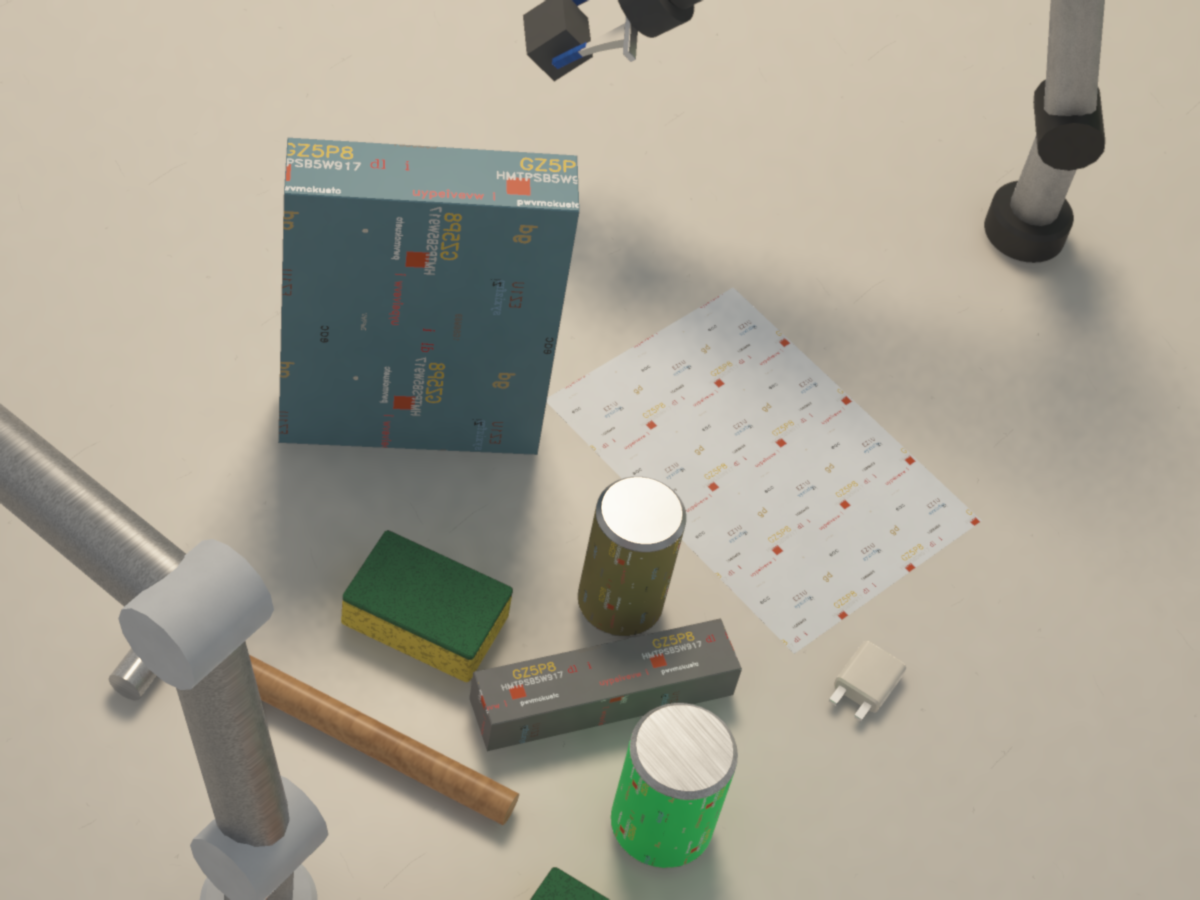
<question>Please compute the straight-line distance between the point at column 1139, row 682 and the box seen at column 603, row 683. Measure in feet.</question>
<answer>1.4 ft</answer>
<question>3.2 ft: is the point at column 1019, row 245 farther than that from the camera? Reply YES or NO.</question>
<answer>YES</answer>
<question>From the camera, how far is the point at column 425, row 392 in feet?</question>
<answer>5.8 ft</answer>
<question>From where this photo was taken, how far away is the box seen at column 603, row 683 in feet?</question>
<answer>5.5 ft</answer>
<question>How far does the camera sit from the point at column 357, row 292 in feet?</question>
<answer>5.5 ft</answer>
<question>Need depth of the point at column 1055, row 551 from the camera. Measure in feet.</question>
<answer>6.0 ft</answer>
